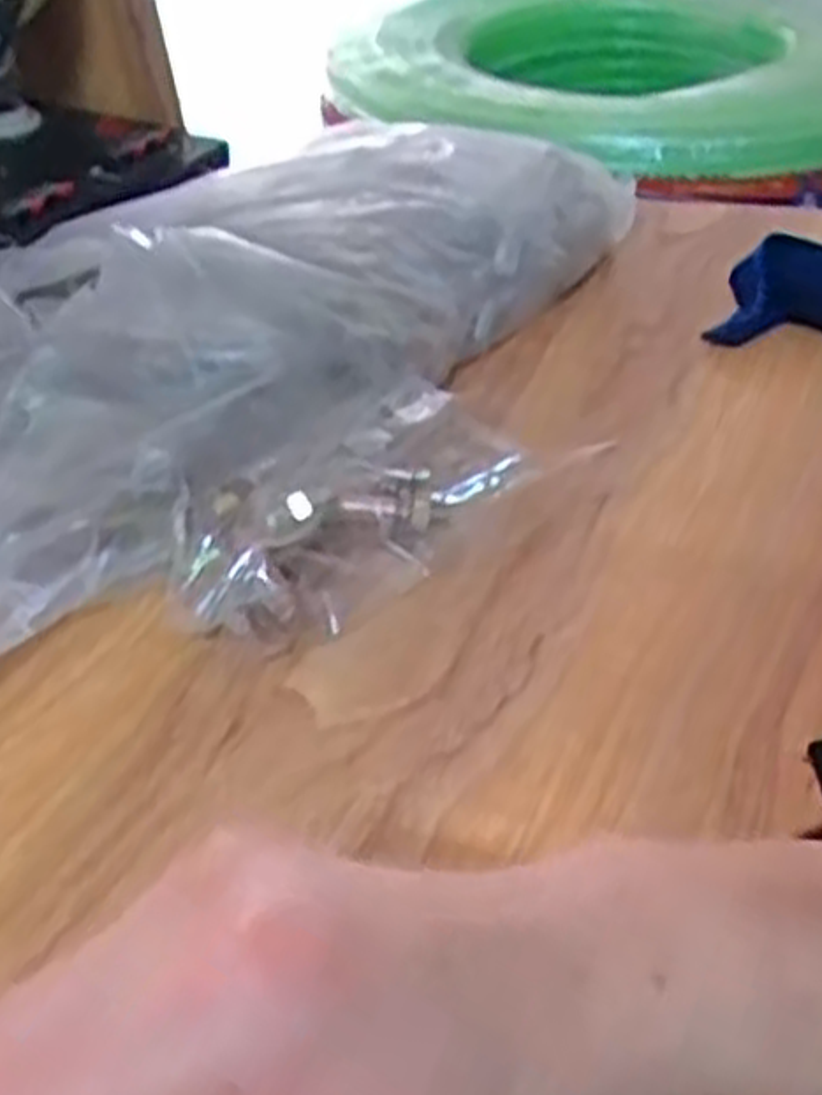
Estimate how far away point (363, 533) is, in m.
0.48
